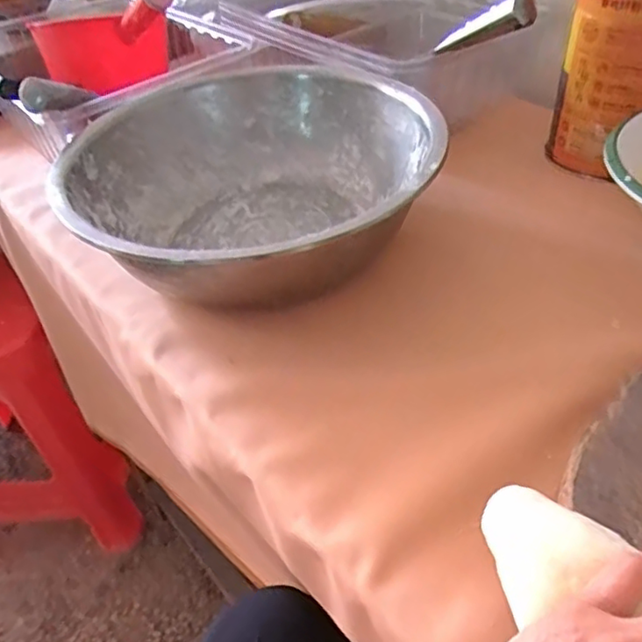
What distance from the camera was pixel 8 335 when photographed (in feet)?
2.976

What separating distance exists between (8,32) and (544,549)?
97.1 cm

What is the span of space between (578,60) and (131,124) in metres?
0.451

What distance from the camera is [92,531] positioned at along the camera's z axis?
3.808ft

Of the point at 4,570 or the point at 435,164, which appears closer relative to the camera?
the point at 435,164

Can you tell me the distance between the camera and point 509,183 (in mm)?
617

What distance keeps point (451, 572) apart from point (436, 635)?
3.5 cm

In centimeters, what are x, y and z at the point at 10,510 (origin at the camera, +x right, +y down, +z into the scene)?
(-55.6, 34.0, 108.9)

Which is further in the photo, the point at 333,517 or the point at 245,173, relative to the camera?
the point at 245,173

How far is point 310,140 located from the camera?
27.06 inches

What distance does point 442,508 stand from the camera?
1.223ft

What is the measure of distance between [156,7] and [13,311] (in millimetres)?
499

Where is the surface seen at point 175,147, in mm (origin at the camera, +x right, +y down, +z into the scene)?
(-158, -189, 664)

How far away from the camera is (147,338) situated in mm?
517

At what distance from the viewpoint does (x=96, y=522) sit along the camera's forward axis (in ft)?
3.793

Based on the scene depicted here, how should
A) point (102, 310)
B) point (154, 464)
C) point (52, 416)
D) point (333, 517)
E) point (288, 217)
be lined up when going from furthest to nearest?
point (52, 416), point (154, 464), point (288, 217), point (102, 310), point (333, 517)

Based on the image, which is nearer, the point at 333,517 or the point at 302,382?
the point at 333,517

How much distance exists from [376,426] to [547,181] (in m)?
0.363

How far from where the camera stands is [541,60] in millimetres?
759

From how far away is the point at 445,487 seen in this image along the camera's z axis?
0.383 meters

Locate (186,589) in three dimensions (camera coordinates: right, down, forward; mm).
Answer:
(-245, 490, 1109)

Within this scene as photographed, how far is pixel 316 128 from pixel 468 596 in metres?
0.512

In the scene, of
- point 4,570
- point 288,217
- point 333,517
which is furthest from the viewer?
point 4,570
